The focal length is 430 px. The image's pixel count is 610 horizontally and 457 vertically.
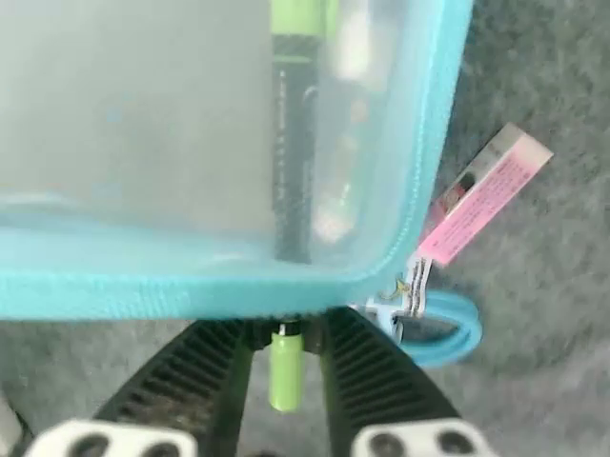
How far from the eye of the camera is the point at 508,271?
0.659 feet

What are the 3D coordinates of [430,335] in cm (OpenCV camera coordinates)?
(5.9, 5.4, 21.9)

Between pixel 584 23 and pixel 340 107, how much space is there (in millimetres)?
92

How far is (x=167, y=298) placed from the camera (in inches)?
4.07

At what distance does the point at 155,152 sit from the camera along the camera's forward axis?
0.16 m

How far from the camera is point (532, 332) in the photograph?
0.710 feet

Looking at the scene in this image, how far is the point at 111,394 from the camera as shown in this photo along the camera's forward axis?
9.55 inches

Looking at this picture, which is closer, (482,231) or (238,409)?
(238,409)

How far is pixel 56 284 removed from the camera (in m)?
0.09

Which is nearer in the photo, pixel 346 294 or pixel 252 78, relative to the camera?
pixel 346 294

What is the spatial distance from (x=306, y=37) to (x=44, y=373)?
223mm

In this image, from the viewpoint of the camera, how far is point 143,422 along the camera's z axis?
3.09 inches

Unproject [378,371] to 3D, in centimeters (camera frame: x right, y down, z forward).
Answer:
(1.4, 3.2, 9.5)

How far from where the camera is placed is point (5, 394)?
244mm

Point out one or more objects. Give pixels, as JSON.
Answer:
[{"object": "pen", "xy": [290, 189]}]

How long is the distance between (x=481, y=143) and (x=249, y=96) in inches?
3.69

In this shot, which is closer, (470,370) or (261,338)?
(261,338)
